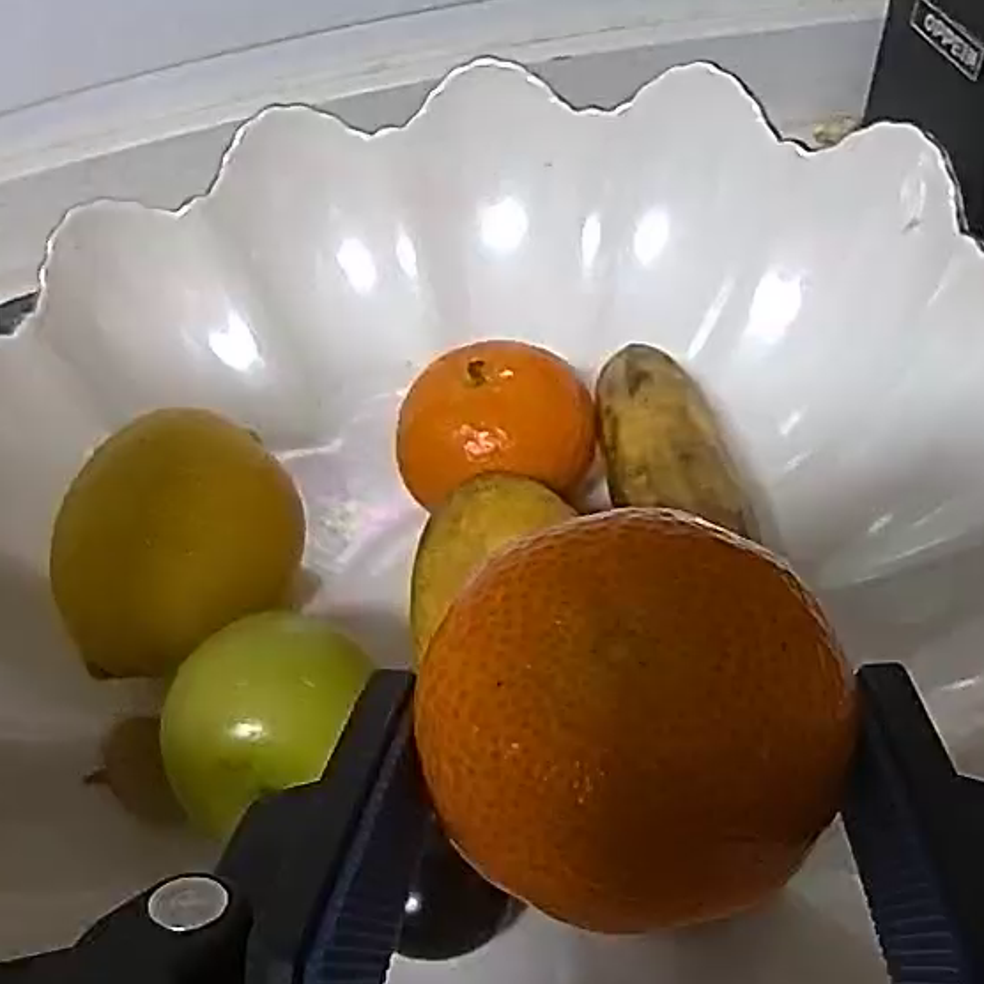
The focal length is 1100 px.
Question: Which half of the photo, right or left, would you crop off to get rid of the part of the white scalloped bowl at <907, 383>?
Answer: right

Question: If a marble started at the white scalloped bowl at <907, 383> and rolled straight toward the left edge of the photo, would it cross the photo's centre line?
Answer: yes

